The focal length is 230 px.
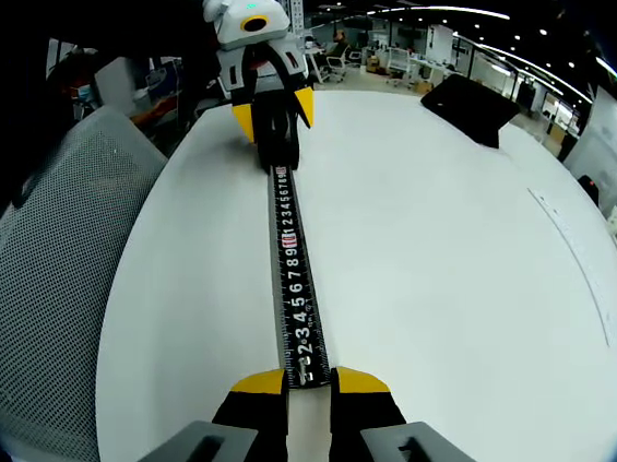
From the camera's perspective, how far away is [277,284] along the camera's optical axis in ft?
0.499

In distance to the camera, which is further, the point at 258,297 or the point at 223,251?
the point at 223,251

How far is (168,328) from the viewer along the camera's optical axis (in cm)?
13.4

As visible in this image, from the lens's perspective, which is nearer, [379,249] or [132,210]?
[379,249]

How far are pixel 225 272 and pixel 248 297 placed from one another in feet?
0.098

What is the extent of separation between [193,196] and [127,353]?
6.99 inches

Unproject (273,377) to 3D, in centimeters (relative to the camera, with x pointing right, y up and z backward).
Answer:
(-1.5, -6.2, -8.4)

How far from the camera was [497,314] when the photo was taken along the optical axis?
0.130 metres

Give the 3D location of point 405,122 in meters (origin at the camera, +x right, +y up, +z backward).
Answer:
(0.177, 0.204, -0.368)

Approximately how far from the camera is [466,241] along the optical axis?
17.9cm

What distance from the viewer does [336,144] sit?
296mm

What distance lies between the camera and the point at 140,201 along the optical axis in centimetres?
26.3

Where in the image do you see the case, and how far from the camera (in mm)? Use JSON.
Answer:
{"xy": [273, 114], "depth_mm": 223}

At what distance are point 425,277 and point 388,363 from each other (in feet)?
0.236

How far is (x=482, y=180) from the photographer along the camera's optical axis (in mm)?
251

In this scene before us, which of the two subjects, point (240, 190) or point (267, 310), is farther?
point (240, 190)

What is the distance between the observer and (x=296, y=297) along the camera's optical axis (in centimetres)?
14.1

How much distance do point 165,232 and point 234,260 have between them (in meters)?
0.093
